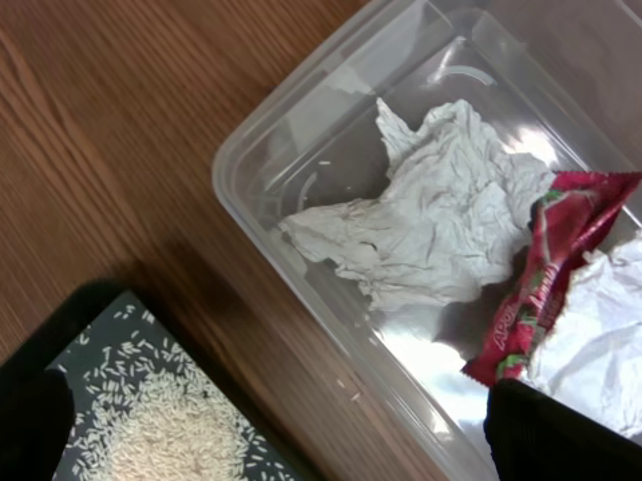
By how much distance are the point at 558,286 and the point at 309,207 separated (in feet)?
0.474

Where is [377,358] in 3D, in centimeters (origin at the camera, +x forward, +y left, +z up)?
(27.9, -3.5, -7.5)

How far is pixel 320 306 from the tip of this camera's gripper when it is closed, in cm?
8.9

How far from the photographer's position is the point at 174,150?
28.3 cm

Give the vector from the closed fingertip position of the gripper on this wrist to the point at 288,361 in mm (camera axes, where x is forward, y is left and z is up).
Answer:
(184, 12, -44)

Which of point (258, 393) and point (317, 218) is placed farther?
point (258, 393)

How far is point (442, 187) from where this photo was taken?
0.255 metres

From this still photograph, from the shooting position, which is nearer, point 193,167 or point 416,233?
point 416,233

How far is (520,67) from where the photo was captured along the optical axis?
28.0cm

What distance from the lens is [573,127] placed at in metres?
0.280

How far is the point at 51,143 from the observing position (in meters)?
0.281

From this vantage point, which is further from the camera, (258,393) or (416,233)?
(258,393)

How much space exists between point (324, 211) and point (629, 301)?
0.161 m

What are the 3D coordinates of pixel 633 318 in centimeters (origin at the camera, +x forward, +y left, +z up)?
(24.1, -16.2, -4.1)

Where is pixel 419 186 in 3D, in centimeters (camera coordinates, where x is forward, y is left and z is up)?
(25.4, -5.5, 3.1)

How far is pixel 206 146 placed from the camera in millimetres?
284

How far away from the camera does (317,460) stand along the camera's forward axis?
27.6 cm

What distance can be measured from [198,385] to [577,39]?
293 mm

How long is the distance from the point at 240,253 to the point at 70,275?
0.117 meters

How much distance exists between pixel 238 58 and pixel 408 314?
20.2 centimetres

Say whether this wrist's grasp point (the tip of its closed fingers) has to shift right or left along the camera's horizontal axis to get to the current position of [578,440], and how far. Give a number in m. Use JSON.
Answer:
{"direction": "right", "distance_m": 0.050}

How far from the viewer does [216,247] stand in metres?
0.281

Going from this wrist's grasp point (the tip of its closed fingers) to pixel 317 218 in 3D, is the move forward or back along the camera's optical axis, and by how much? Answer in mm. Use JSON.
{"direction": "forward", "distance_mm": 156}

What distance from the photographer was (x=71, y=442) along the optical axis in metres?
0.264

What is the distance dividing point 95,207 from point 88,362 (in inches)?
4.02
